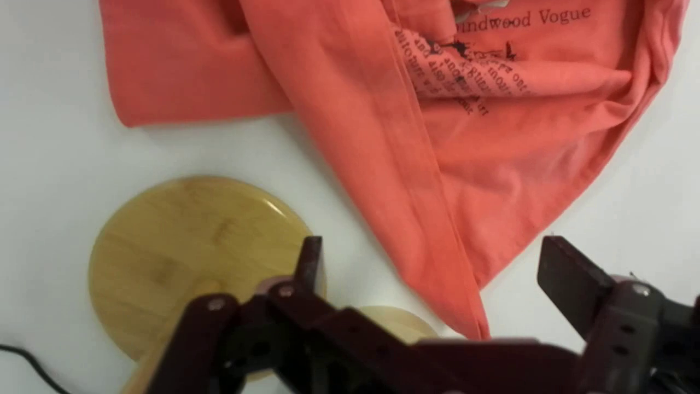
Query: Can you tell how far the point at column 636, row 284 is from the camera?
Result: 11.7 cm
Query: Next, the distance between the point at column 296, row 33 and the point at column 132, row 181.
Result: 15.3 cm
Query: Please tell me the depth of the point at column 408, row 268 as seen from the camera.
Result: 28.2 cm
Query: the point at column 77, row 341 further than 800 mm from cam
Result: no
